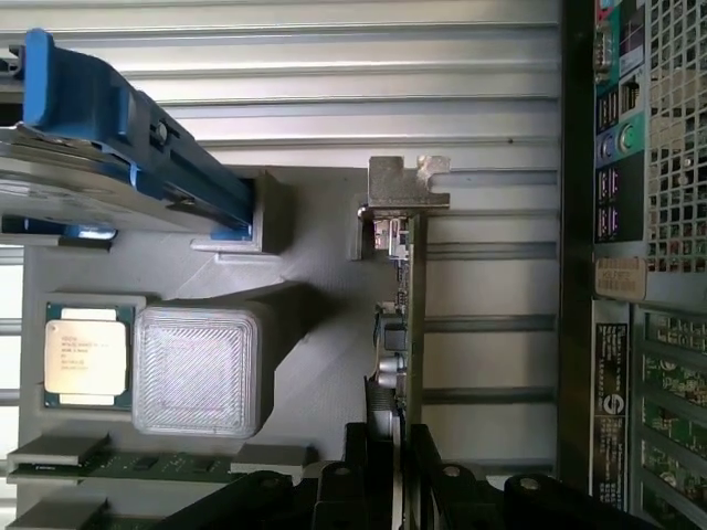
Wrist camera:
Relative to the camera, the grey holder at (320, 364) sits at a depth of 226mm.
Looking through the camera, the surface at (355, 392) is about 226mm away.
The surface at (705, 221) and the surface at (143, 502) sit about 279mm from each other.
